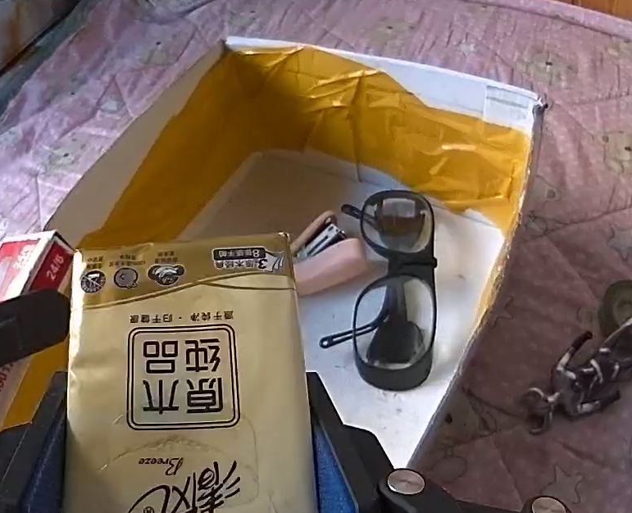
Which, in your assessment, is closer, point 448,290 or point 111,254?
point 111,254

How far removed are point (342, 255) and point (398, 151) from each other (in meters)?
0.087

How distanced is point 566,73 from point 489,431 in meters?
0.363

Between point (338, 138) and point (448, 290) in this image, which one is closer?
point (448, 290)

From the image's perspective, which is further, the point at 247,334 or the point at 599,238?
the point at 599,238

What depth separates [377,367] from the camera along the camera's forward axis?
29.3 centimetres

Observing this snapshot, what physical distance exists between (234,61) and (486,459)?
1.019 feet

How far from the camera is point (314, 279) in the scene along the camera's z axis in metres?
0.330

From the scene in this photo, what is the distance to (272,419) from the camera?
0.317 feet

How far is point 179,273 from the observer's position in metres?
0.109

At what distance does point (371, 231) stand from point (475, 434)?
0.501 ft

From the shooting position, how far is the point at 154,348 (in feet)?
0.327

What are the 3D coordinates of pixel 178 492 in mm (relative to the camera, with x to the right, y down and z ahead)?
(-24, 45, 86)

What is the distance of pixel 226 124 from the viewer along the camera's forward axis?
1.216 ft

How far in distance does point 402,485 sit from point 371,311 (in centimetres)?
24.8

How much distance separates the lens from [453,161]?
1.079 feet

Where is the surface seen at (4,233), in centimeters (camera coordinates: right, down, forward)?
(-30.0, -2.3, 42.5)

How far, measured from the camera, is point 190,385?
0.319 feet

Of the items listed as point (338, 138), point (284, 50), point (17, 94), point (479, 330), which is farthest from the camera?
point (17, 94)

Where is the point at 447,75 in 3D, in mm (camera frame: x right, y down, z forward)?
(82, -103, 277)

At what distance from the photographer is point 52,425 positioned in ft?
0.277

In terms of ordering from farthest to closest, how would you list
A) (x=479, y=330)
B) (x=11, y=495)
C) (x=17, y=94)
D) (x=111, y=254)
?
(x=17, y=94)
(x=479, y=330)
(x=111, y=254)
(x=11, y=495)

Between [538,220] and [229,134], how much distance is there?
0.246 m
